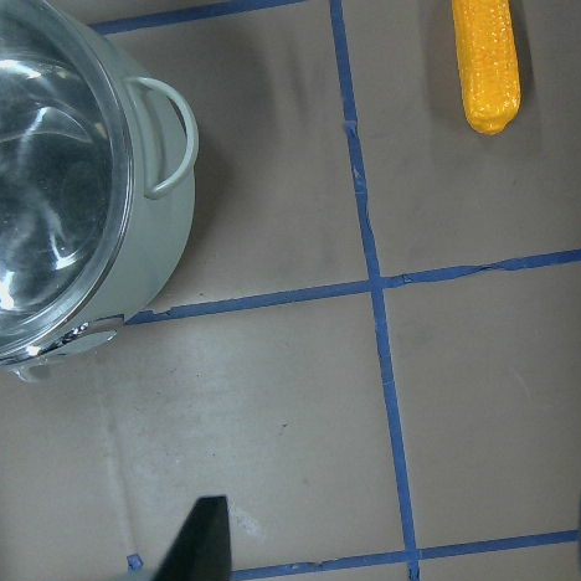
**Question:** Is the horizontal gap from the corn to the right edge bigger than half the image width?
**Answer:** no

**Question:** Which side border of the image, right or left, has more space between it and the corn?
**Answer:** left

